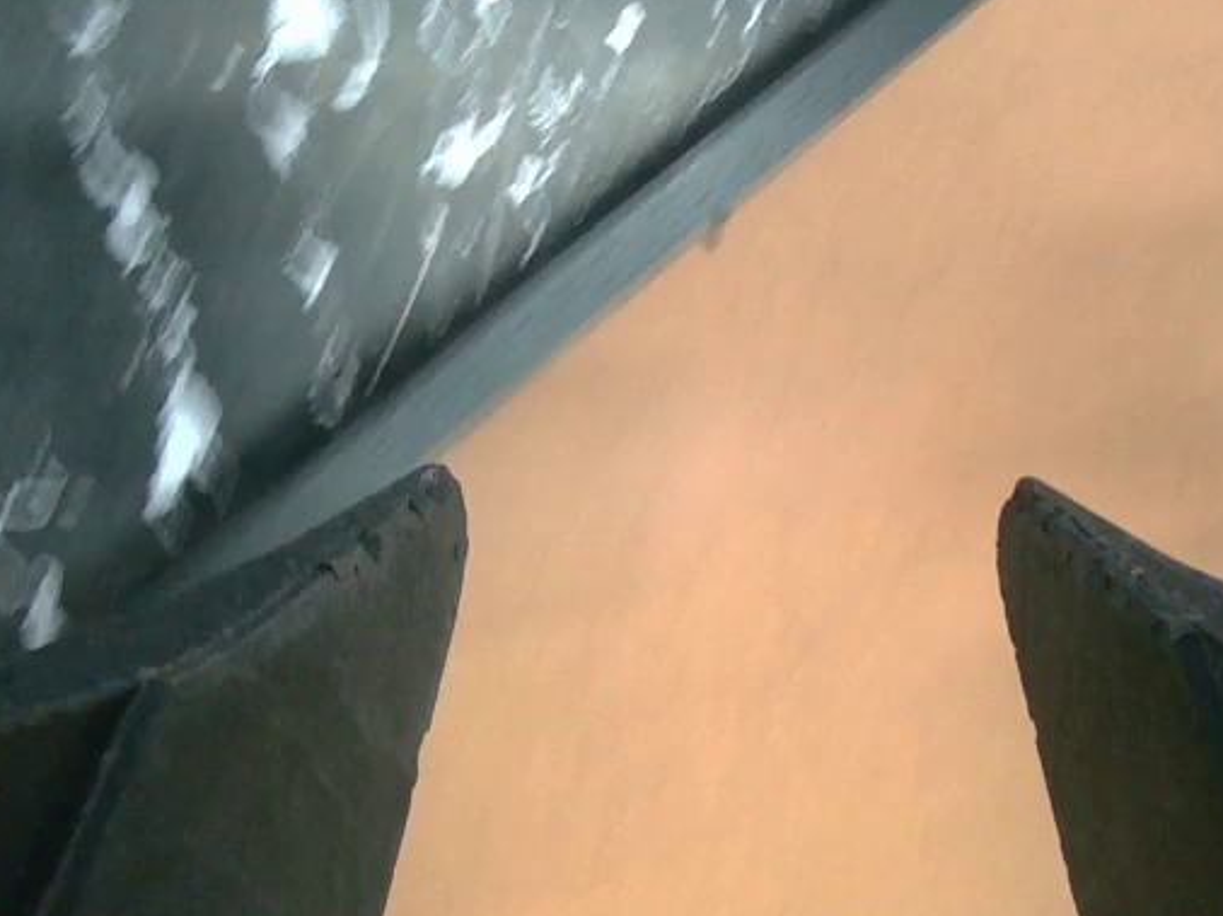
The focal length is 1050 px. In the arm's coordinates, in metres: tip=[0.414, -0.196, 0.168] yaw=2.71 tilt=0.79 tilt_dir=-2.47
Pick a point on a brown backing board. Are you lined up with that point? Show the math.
Brown backing board: at (1030, 286)
Spot straight below the gripper: (521, 345)
Error right in the picture ≈ 0.160 m
Error up in the picture ≈ 0.008 m
Picture right, in the arm's axes = (cos(yaw), sin(yaw)) = (cos(2.71), sin(2.71)) = (-0.908, 0.418)
Picture up, in the arm's axes = (-sin(yaw), cos(yaw)) = (-0.418, -0.908)
Move = error right · picture right + error up · picture up = 0.160 · (-0.908, 0.418) + 0.008 · (-0.418, -0.908) = (-0.149, 0.060) m
Target = tip + move = (0.414, -0.196) + (-0.149, 0.060) = (0.265, -0.136) m
Length of the move = √((-0.149)² + 0.060²) = 0.161 m
Lined up (within 0.02 m)? 0.161 ≥ 0.02, so no
